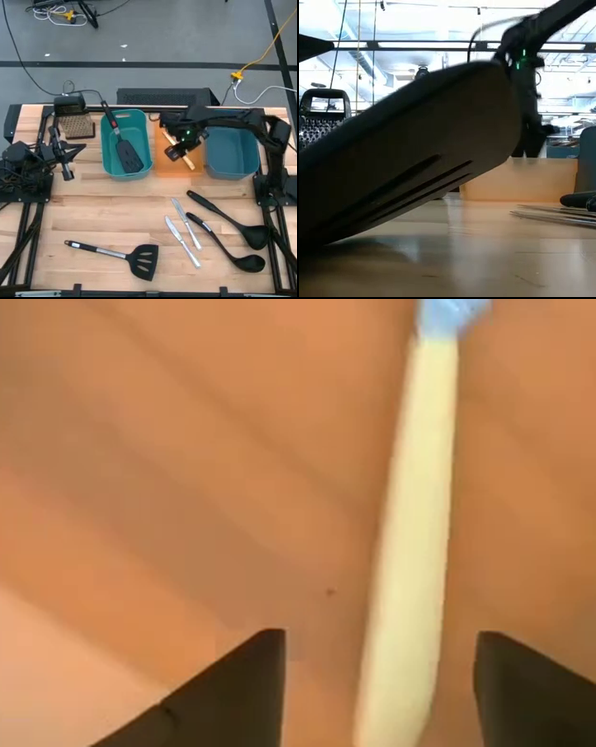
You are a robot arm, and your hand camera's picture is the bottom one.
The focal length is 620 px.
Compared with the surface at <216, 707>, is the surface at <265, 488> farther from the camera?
Yes.

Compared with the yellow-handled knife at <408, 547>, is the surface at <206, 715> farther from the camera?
No.

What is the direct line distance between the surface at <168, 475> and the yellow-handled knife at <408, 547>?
In the real scene, the surface at <168, 475> and the yellow-handled knife at <408, 547> are separated by 6.5 cm, point to point.

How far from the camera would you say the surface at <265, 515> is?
The estimated depth of the surface at <265, 515> from the camera is 16.6 cm.

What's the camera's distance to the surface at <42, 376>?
The range from the camera to the surface at <42, 376> is 16.0 cm.

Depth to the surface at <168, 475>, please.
The z-distance from the camera to the surface at <168, 475> is 16.6 cm.

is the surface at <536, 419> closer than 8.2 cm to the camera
No.

